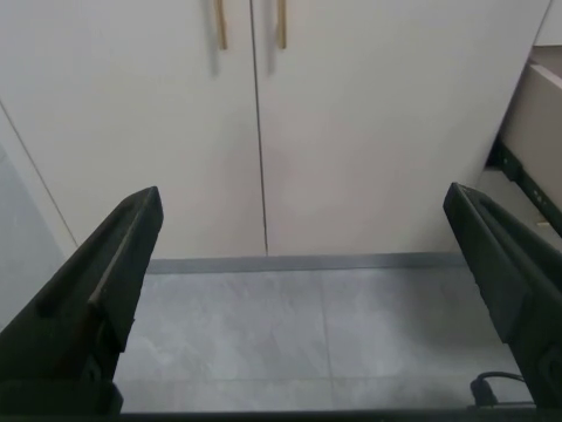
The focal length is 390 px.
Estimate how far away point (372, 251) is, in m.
0.835
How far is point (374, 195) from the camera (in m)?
0.725
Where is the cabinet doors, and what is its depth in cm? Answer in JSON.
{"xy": [374, 106], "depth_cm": 60.0}
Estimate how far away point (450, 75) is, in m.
0.569
